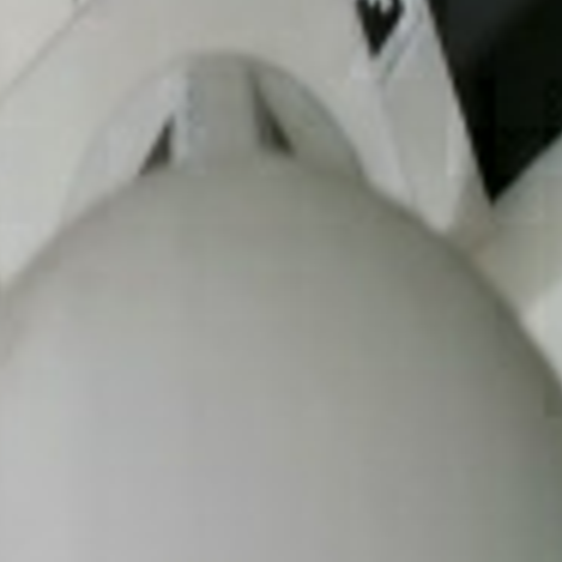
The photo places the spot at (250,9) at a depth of 12.9 centimeters.
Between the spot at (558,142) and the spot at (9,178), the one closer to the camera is the spot at (9,178).
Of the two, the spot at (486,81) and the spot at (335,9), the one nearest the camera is the spot at (335,9).
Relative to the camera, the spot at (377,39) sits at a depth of 17.9 centimeters.
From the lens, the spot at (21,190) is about 12.9 centimeters away.
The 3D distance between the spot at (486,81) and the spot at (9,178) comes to 10.8 centimeters.
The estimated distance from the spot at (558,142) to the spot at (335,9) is 8.8 centimeters.
